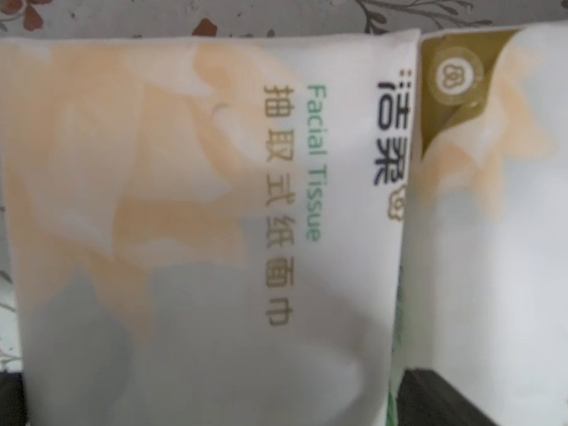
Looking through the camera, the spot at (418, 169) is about eleven centimetres away.
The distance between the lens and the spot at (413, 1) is thirteen centimetres.
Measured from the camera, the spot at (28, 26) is eleven centimetres away.
